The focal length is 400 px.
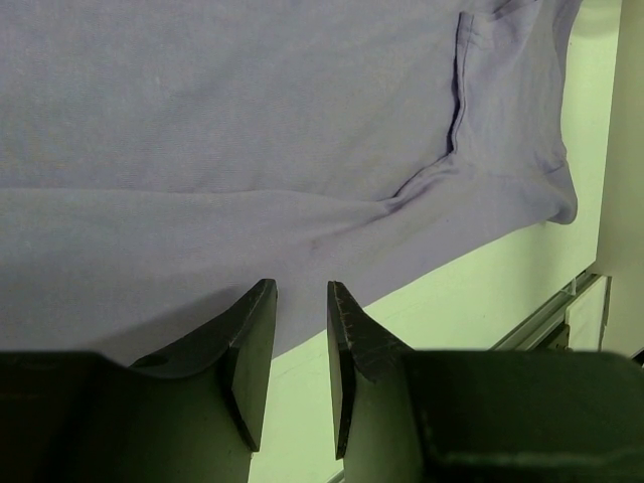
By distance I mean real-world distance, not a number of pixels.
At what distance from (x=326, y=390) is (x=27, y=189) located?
0.18 metres

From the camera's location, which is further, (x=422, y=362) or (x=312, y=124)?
(x=312, y=124)

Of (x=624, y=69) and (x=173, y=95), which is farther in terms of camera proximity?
(x=624, y=69)

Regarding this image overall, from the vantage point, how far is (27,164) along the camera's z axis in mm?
126

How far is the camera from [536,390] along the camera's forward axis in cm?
3.2

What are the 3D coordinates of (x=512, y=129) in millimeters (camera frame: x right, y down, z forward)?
(177, -104, 350)

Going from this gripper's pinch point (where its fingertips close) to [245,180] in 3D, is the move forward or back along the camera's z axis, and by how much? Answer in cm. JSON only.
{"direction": "forward", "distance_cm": 3.1}

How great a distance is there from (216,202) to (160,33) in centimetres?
6.7

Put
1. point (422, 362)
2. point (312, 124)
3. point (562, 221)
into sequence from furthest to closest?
1. point (562, 221)
2. point (312, 124)
3. point (422, 362)

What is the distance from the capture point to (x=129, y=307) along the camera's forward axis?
0.15 meters

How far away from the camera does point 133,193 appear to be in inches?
5.77

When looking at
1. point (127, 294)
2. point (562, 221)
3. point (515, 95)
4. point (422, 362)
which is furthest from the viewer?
point (562, 221)

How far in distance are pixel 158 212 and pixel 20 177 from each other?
0.147 ft

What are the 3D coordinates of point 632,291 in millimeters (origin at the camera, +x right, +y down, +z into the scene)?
(519, 75, 638)

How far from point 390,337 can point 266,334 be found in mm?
47

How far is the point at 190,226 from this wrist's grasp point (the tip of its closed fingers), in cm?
5.4

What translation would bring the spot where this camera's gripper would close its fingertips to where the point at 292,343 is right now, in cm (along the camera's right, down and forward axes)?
(-0.6, 3.5, 6.0)

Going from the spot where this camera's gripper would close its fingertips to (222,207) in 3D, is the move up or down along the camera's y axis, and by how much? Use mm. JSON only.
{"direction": "up", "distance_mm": 33}

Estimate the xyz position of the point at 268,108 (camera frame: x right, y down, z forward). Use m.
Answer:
(-0.021, -0.064, 0.183)

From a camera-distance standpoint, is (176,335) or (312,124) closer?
(176,335)

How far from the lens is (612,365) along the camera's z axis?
0.111 ft

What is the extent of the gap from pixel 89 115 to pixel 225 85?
0.186ft

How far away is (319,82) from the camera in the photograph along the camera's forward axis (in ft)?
0.66

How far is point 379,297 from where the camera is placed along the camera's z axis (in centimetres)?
25.7

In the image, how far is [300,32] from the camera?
0.19 meters

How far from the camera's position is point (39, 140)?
12.7 centimetres
